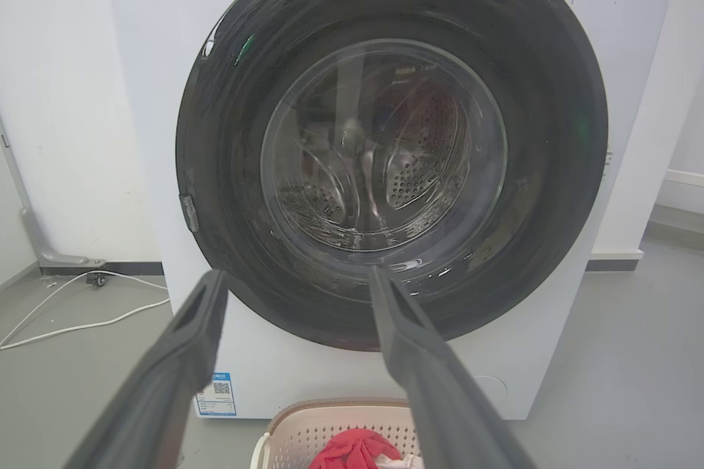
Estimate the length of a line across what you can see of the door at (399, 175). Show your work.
Real span ≈ 48.6 cm
Edge pixels: (177, 175), (601, 175)
Span in pixels = 601 − 177 = 424 px
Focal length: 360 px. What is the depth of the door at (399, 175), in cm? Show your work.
Distance = focal length × real span ÷ span in pixels = 360 × 48.6 ÷ 424 = 41.3 cm
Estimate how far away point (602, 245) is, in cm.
112.1
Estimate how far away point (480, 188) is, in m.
0.48
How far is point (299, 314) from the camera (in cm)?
50.2
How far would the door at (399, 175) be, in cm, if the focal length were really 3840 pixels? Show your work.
Distance = focal length × real span ÷ span in pixels = 3840 × 48.6 ÷ 424 = 440.2 cm
